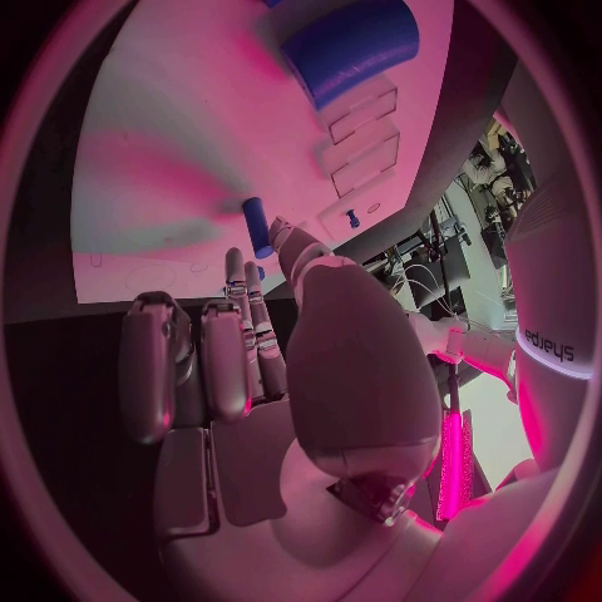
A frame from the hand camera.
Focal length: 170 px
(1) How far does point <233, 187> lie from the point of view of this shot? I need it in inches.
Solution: approximately 4.6 in
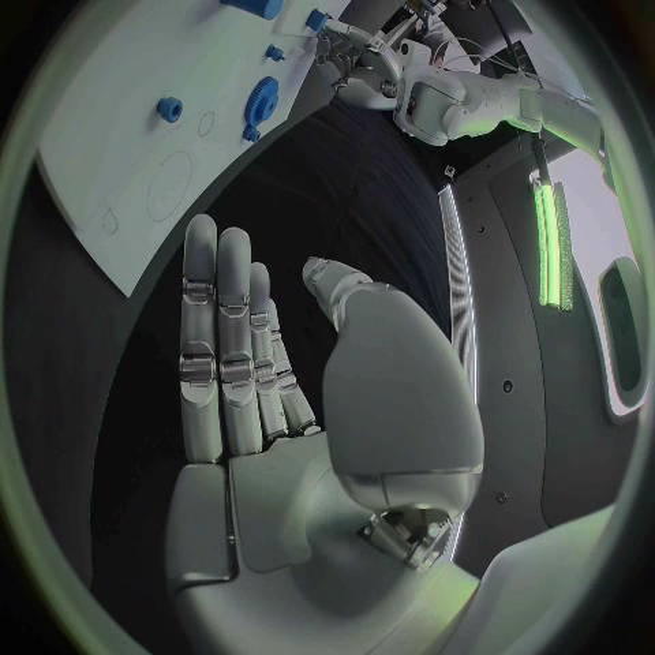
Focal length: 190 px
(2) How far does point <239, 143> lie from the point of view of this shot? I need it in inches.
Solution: approximately 8.1 in
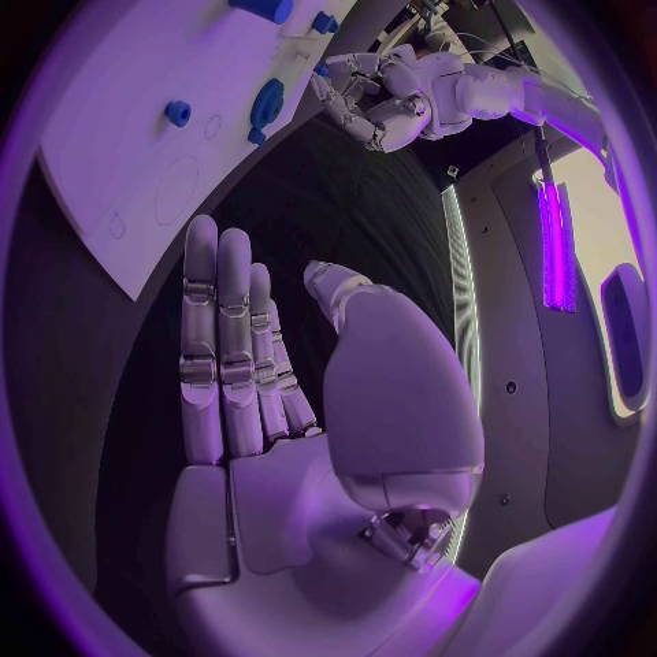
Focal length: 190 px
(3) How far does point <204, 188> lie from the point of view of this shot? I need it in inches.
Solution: approximately 7.1 in
